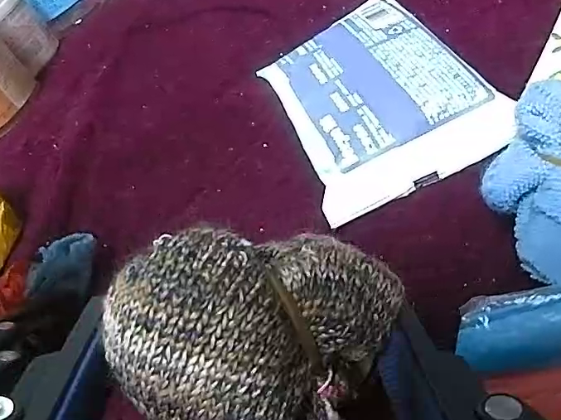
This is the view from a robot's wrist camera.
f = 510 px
Which way, left or right, should the grey-brown knitted roll be dragged across the image to reach the white-blue packet?
1) right
2) left
1
With an aperture of 5 cm, is the gripper too narrow for the white-blue packet?
1) No
2) Yes
2
So to get the white-blue packet to the grey-brown knitted roll, are we moving it closer to the camera or farther from the camera?
1) closer
2) farther
1
The white-blue packet stays where it is. Does the grey-brown knitted roll need to move up or down in the image to get there?
1) up
2) down
1
